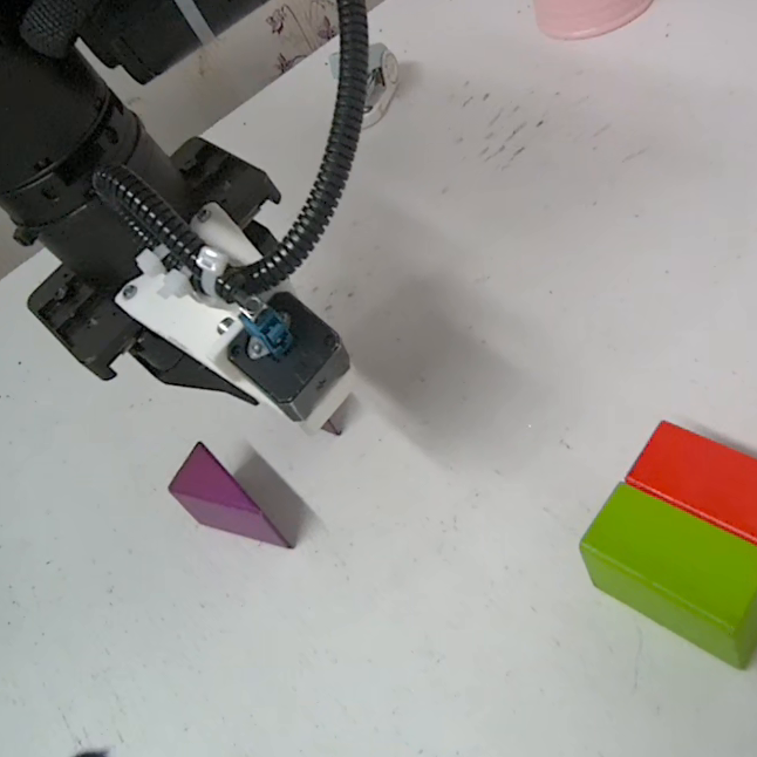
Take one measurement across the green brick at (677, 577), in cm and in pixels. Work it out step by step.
Physical span ≈ 3.6 cm
Endpoints: (654, 620), (707, 521)
Span in the image = √((707 - 654)² + (620 - 521)²) = 112 px
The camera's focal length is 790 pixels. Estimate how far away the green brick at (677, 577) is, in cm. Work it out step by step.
Depth = focal length · physical span / span in the image = 790 · 3.6 / 112 = 25.4 cm
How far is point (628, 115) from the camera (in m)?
0.50
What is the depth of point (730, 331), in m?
0.36
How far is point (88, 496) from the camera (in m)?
0.41
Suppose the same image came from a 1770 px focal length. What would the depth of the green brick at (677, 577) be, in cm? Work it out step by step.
Depth = focal length · physical span / span in the image = 1770 · 3.6 / 112 = 56.9 cm
